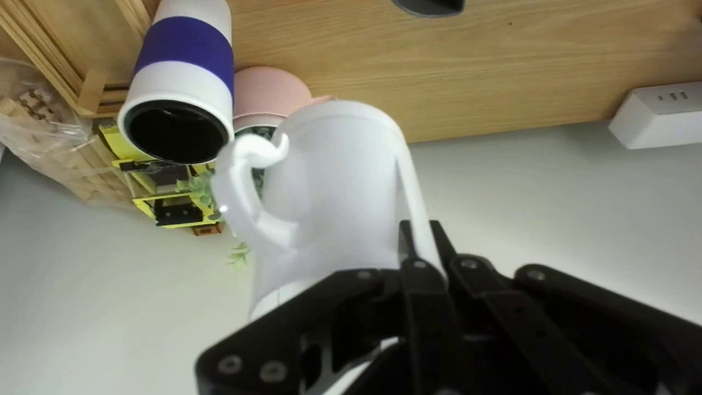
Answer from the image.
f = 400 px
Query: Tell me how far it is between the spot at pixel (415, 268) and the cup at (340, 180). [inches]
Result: 2.0 inches.
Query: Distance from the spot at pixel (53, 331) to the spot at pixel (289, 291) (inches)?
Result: 26.0 inches.
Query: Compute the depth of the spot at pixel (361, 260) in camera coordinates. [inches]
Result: 5.4 inches.
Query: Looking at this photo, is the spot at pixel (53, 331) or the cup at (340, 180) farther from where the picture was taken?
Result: The spot at pixel (53, 331).
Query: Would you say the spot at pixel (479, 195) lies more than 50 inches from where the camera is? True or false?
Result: False.
